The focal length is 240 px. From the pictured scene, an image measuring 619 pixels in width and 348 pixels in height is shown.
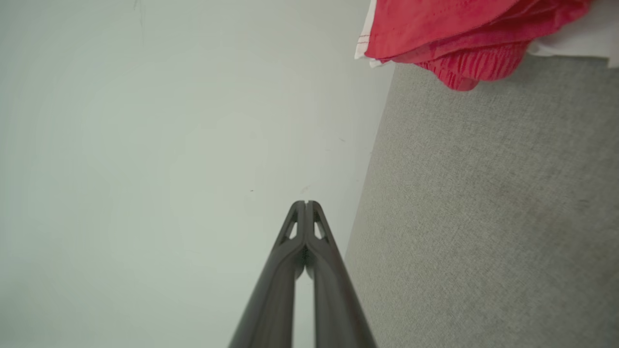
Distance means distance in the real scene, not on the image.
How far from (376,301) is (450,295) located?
0.160 m

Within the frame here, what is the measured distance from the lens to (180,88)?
51.7 cm

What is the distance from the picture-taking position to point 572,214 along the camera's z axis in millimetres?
110

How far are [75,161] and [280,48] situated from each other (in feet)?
1.753

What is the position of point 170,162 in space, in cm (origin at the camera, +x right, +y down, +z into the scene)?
(-32.7, -2.4, 56.3)

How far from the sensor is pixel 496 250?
14.9cm

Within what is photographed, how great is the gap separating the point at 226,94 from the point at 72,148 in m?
0.375

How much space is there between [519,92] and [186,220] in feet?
2.174

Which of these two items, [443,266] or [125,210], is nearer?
[443,266]

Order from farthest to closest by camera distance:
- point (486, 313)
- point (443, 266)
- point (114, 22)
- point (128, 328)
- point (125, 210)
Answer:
point (128, 328) → point (125, 210) → point (114, 22) → point (443, 266) → point (486, 313)

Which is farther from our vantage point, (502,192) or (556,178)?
(502,192)

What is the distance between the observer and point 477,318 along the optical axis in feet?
0.512

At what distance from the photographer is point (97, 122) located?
0.519m

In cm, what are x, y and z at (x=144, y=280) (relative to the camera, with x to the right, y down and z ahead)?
(-46.2, 30.6, 65.8)

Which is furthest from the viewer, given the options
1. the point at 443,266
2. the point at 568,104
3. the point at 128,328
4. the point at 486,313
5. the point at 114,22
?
the point at 128,328

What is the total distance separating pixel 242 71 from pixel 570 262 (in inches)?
21.88

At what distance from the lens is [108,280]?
0.637 m

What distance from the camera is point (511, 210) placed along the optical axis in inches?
5.60

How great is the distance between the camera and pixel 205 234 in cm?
61.6

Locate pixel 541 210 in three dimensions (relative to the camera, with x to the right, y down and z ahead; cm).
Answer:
(12.6, 2.1, 12.5)

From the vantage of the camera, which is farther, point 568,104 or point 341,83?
point 341,83

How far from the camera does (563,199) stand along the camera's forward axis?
11.5cm

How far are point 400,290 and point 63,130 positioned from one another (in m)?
0.729
